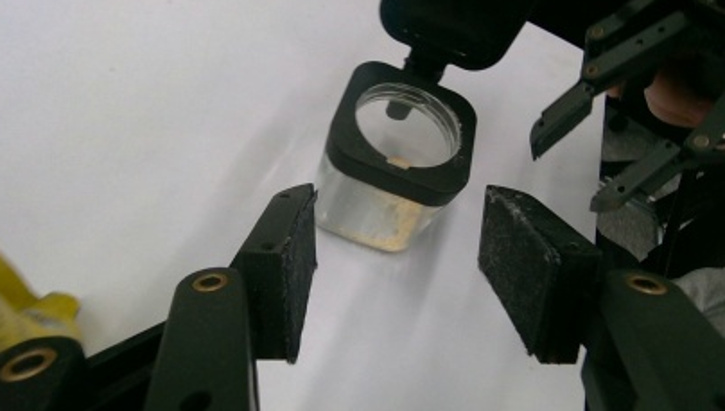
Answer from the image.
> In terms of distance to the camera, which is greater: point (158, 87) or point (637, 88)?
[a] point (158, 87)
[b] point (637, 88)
a
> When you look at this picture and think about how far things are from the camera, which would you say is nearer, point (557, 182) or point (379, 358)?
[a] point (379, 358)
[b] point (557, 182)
a
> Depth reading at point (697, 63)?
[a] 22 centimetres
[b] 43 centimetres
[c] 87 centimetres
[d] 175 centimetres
a
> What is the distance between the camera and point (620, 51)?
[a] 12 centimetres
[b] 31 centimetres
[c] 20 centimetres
c
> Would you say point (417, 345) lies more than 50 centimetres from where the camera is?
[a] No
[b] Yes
a
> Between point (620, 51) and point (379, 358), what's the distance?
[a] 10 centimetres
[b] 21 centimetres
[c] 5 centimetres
b
